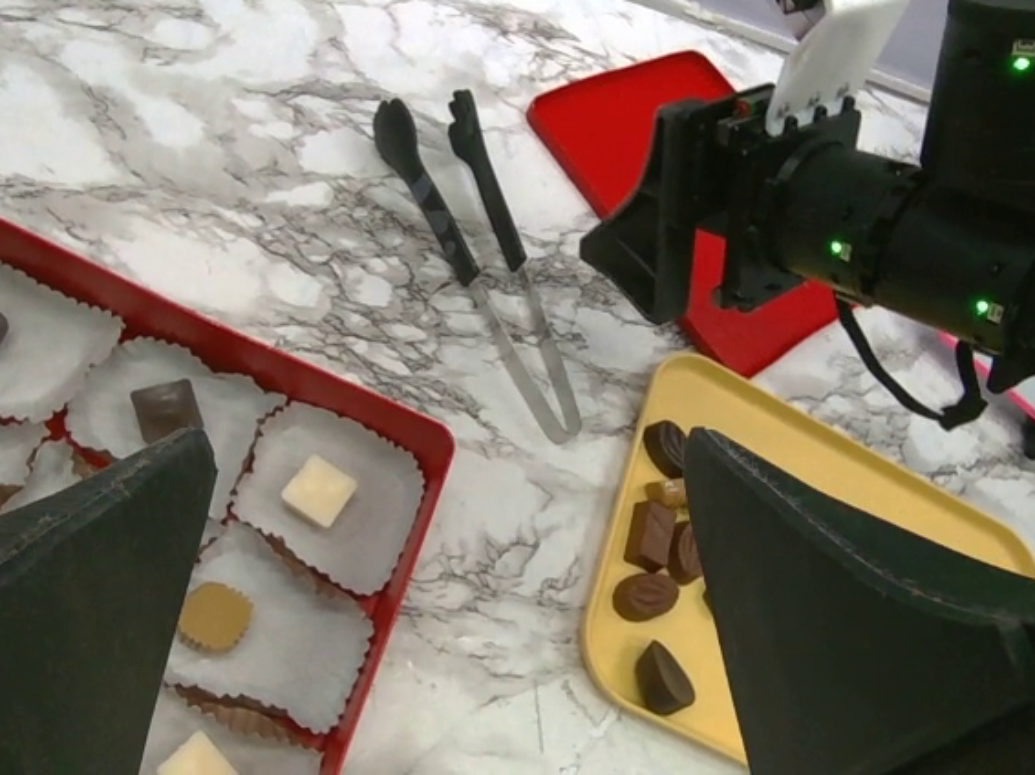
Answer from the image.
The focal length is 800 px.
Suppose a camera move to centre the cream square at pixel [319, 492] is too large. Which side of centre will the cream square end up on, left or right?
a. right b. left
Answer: a
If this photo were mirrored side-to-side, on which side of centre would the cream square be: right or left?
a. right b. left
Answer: a
